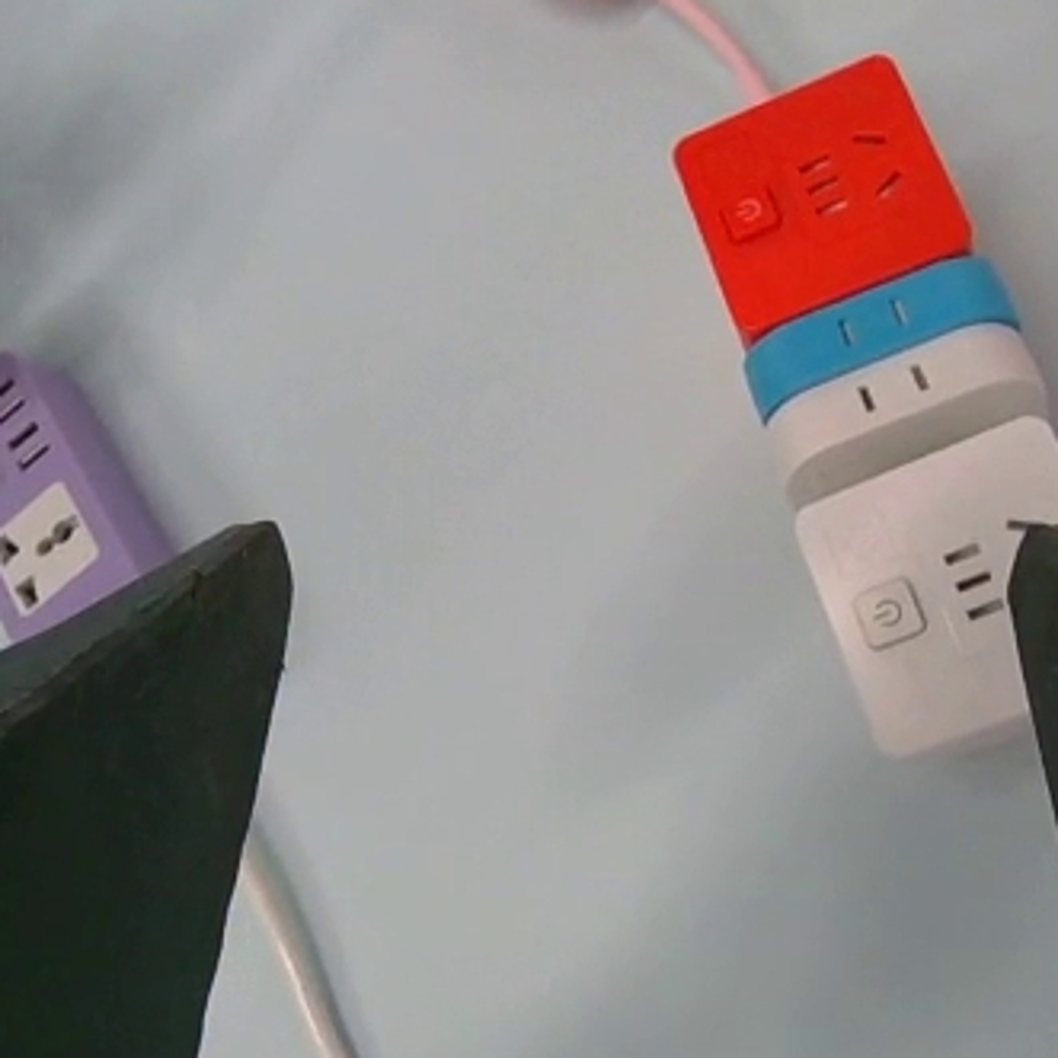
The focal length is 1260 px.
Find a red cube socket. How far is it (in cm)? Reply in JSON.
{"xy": [819, 190], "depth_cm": 31.7}
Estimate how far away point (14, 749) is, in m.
0.09
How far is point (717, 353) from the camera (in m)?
0.41
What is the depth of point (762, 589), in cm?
37.7
